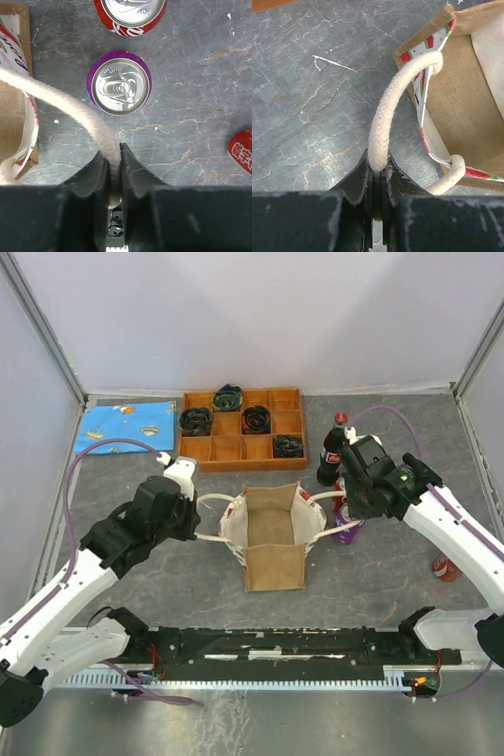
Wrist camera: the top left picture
distance, fingertips to the red cola can at (130, 15) (mm):
112
fingertip-to-purple can at (119, 82) distance (mm):
69
